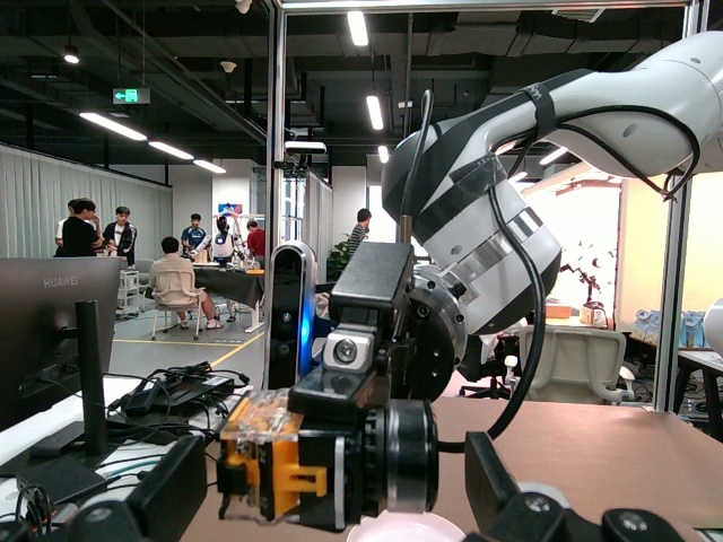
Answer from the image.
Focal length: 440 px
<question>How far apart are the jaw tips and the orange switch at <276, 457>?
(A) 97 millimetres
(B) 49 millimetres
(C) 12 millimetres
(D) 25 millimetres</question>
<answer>D</answer>
